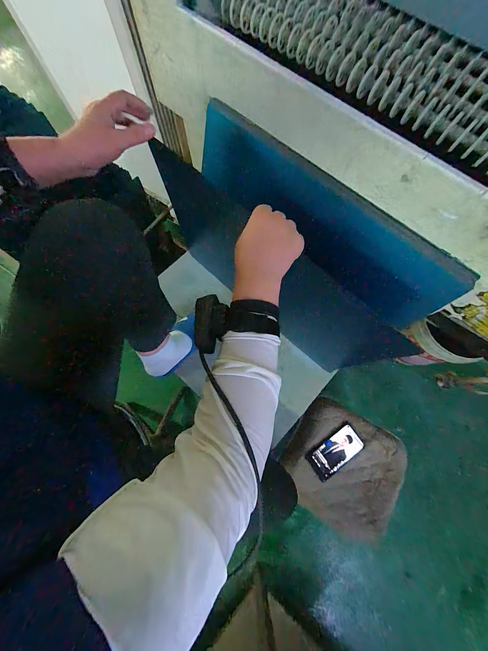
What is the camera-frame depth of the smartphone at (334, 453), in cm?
71.3
